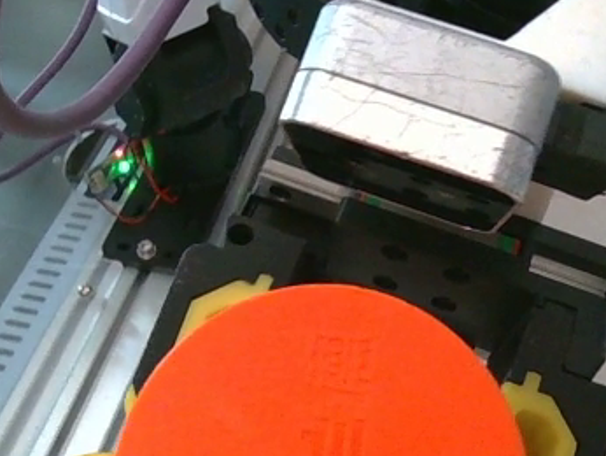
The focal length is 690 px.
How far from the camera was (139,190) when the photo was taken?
1.772ft

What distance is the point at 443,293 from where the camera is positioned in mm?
170

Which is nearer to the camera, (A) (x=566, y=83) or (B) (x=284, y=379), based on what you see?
(B) (x=284, y=379)

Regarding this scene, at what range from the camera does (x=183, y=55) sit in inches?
17.13

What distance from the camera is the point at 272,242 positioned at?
163 mm

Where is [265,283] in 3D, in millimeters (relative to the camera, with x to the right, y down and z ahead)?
(-8, 13, 157)

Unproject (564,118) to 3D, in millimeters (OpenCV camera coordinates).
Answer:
(44, -18, 112)

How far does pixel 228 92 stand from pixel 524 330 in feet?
1.14

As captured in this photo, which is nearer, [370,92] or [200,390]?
[200,390]

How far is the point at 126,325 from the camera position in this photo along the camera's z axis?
476 mm

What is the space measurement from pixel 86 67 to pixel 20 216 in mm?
181

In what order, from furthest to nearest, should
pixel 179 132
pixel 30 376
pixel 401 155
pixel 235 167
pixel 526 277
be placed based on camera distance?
pixel 235 167 → pixel 179 132 → pixel 30 376 → pixel 526 277 → pixel 401 155

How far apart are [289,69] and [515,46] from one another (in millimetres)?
538

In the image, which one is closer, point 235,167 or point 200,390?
point 200,390

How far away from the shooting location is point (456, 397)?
0.268 feet

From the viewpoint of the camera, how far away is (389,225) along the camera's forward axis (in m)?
0.17

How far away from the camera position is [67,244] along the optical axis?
20.55 inches

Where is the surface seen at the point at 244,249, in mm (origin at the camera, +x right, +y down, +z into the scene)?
(-13, 5, 162)

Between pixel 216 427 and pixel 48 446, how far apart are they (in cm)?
38.4

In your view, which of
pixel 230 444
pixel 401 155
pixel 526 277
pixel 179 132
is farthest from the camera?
pixel 179 132

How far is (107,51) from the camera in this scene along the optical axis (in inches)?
26.29

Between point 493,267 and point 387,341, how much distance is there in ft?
0.28

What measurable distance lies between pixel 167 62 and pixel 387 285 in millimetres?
298
